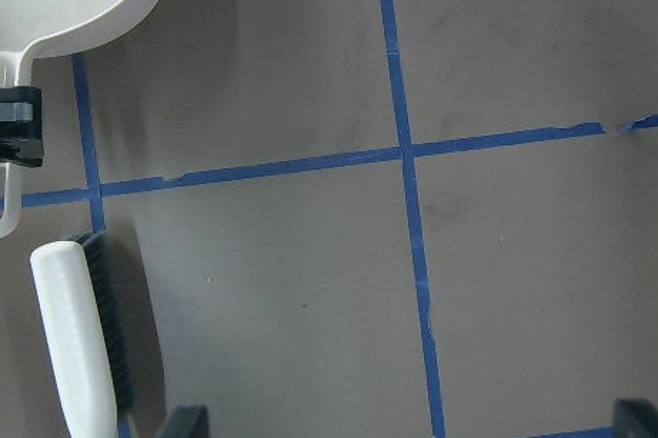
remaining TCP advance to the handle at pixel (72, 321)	11.7 inches
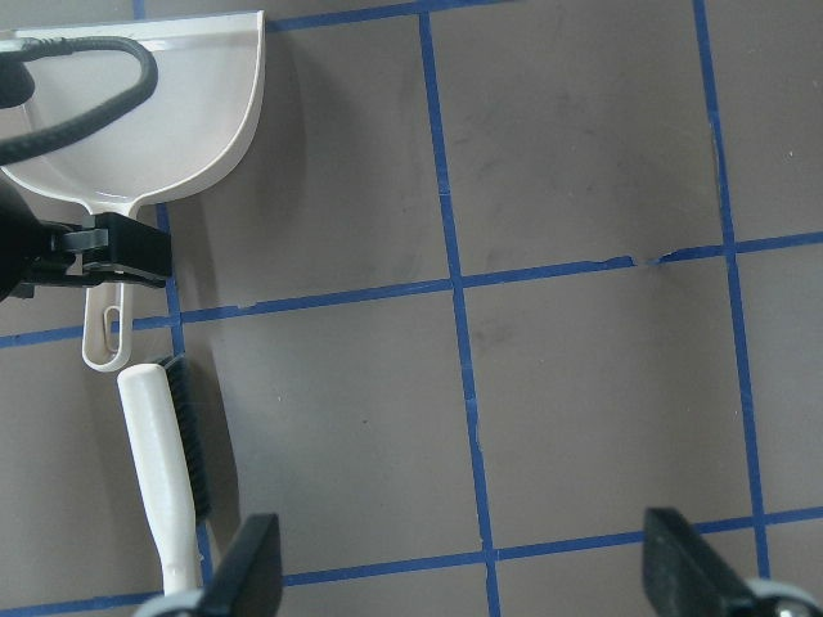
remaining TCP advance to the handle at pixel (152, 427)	11.7 inches
